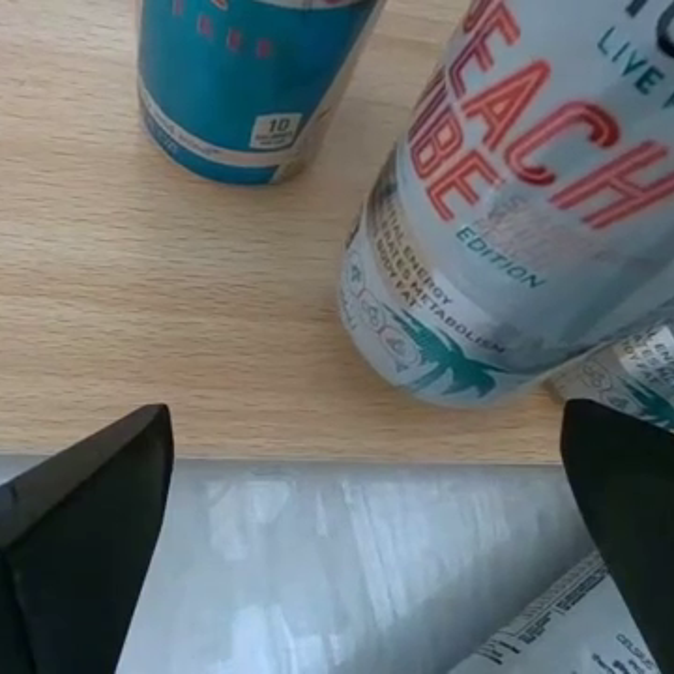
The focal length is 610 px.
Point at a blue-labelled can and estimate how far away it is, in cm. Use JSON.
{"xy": [246, 62], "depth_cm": 12.0}
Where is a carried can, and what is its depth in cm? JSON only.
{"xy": [641, 133], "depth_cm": 6.4}
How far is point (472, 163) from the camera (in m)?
0.08
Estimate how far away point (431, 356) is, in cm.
11.8
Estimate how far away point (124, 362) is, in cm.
14.6
